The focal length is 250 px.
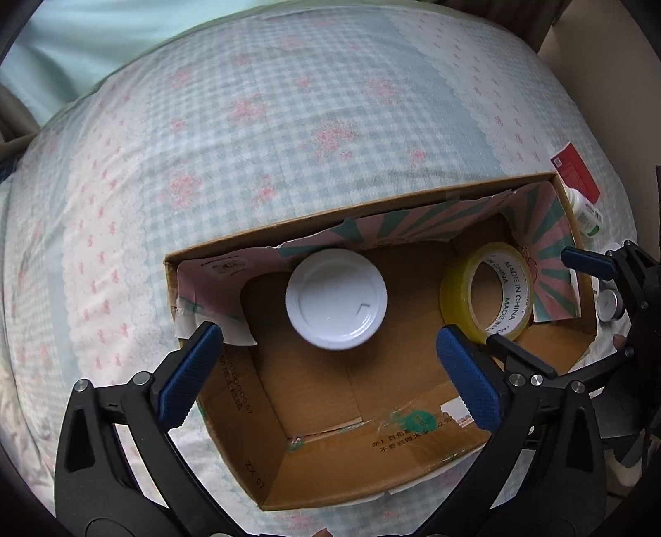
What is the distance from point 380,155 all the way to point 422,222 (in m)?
0.11

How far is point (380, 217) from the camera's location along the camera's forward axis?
142 millimetres

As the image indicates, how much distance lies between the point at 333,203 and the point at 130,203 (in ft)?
0.76

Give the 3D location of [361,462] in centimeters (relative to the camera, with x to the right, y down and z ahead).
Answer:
(2.1, 14.3, 12.8)

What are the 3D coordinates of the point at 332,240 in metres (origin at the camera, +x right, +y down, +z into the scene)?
(0.001, -0.007, 0.154)

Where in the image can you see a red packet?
(574,172)

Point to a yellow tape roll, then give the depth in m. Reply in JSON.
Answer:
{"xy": [486, 293], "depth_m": 0.220}

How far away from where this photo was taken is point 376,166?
239 millimetres

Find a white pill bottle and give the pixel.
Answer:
(585, 213)

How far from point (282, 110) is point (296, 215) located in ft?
0.42

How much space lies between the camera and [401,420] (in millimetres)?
163

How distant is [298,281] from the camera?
161 mm

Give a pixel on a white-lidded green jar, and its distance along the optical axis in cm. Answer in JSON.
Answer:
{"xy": [337, 300], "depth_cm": 16.3}

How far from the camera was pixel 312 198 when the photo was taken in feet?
0.75

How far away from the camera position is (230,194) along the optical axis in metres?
0.23

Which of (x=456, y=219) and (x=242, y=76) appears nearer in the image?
(x=456, y=219)

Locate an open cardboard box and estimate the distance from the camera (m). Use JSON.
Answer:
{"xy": [214, 251], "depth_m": 0.125}

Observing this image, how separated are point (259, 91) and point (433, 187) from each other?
0.757 feet

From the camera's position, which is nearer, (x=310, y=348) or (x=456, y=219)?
(x=456, y=219)

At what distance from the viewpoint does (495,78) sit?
292 mm

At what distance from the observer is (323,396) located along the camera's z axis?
19.4cm

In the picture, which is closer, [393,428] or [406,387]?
[393,428]
